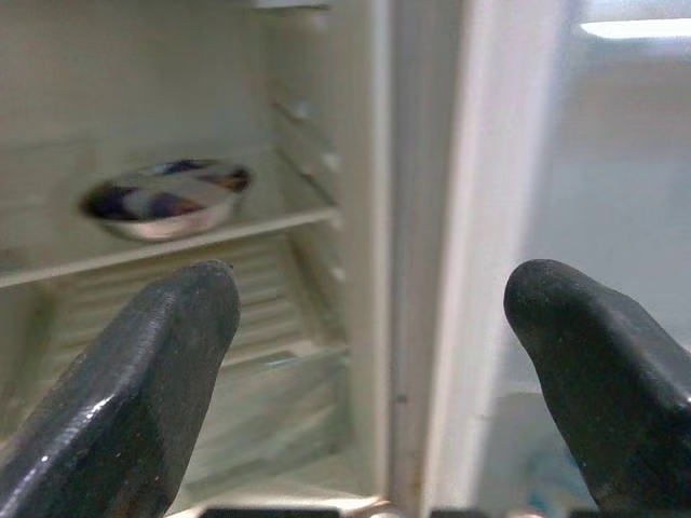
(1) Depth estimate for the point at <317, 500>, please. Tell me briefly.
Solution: The camera is 581 millimeters from the point at <317, 500>.
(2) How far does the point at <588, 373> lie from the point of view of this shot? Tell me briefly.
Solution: 73 millimeters.
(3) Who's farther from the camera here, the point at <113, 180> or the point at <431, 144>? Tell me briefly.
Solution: It would be the point at <113, 180>.
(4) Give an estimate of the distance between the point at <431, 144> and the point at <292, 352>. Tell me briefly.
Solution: Around 311 millimeters.
